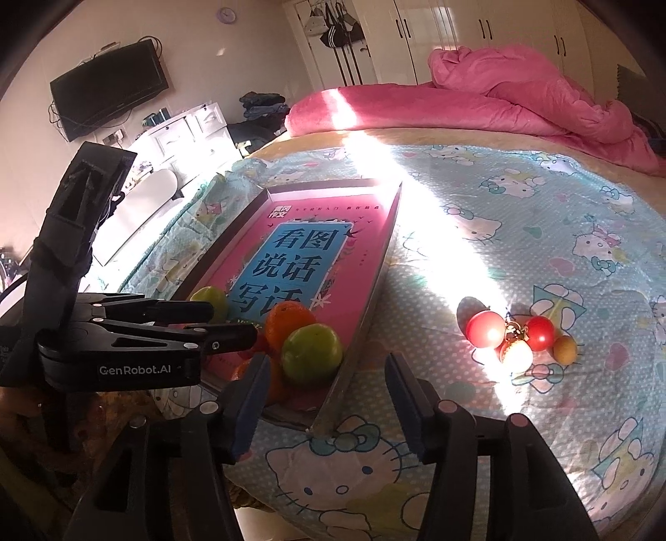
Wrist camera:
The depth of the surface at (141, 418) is 6 cm.
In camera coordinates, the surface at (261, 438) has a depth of 17 cm.
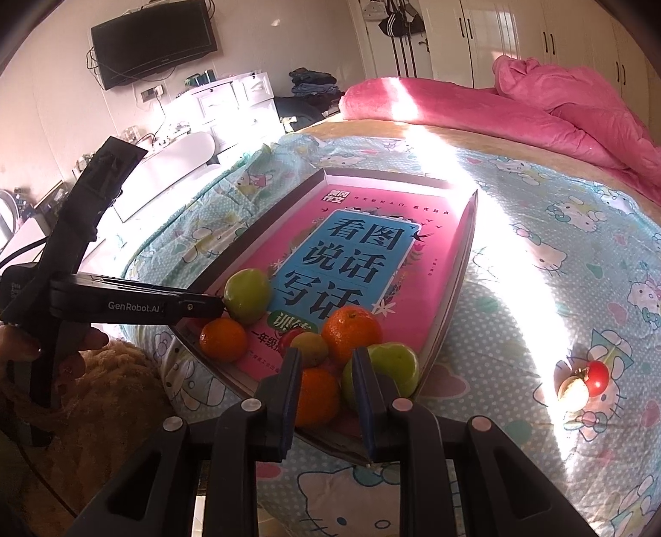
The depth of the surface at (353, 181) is 36 cm.
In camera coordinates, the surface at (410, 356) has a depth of 13 cm.
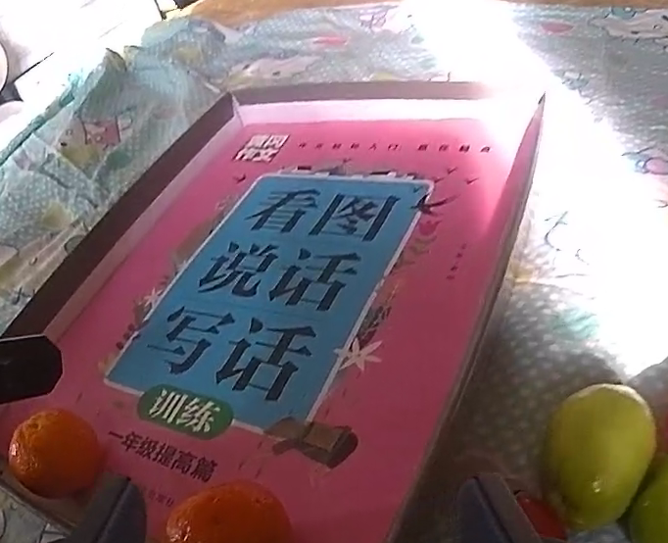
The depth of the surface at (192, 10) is 83 cm.
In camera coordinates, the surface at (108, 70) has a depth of 58 cm.
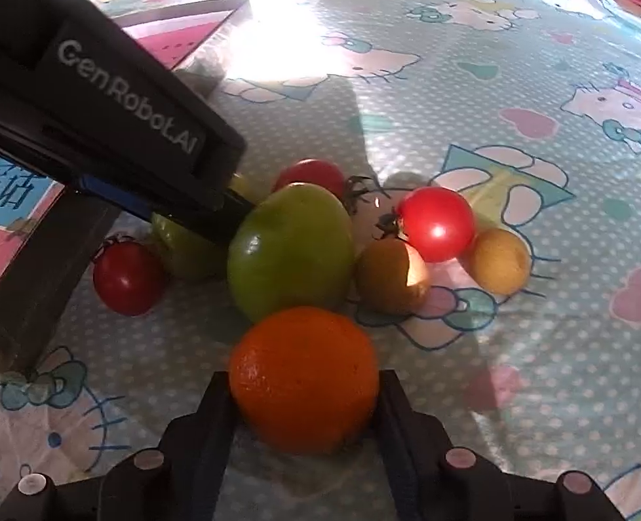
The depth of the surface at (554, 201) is 16 cm.
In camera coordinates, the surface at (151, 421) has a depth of 12 cm.
